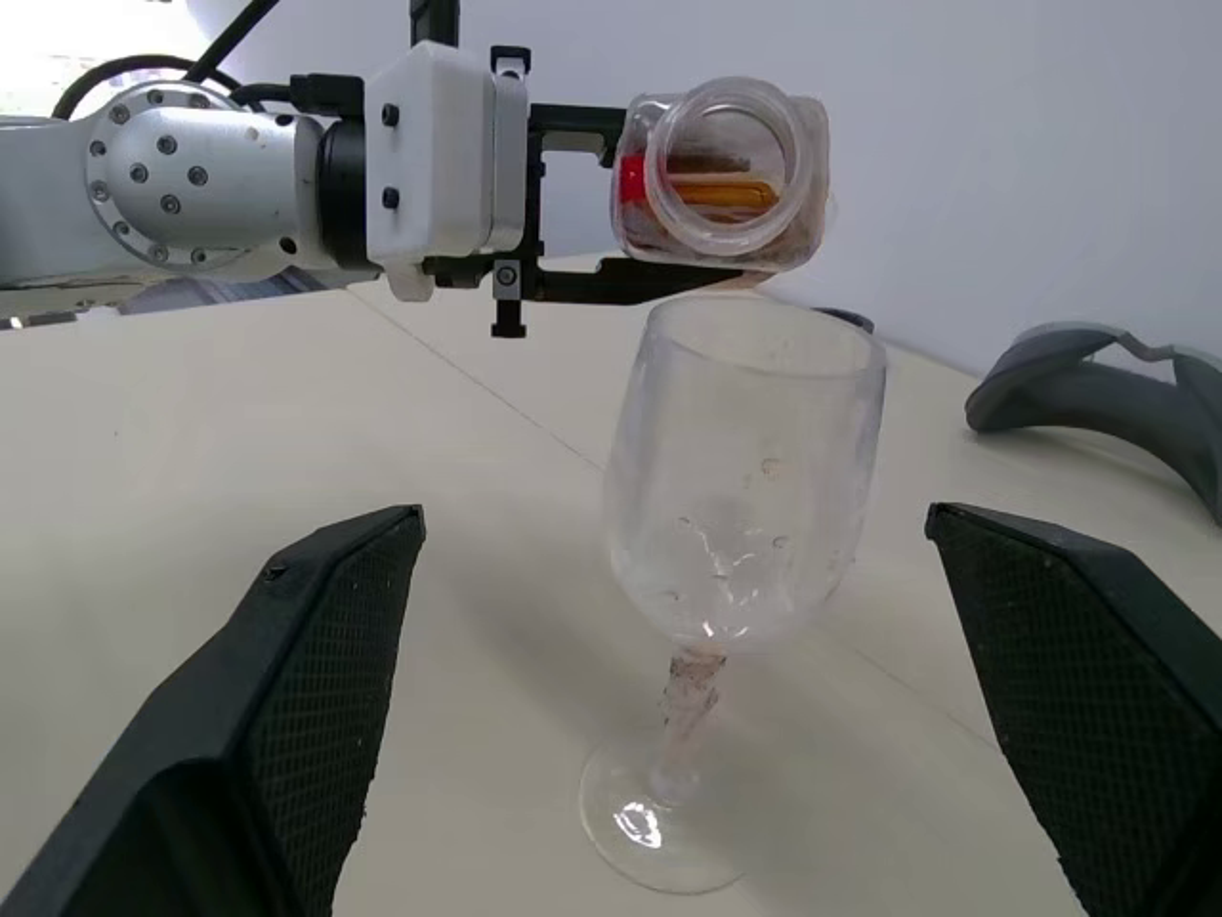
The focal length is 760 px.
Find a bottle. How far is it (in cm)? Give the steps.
Pixel: (718, 182)
Opposite edges: (616, 161), (827, 181)
Size in pixels = sqrt((827 - 616)^2 + (181 - 161)^2) = 212 px
Actual size: about 5.6 cm
Depth = focal length * actual size / size in pixels = 760 * 5.6 / 212 = 20.1 cm
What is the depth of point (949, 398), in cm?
59.6
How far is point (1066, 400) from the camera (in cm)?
51.5
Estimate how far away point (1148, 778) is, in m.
0.064
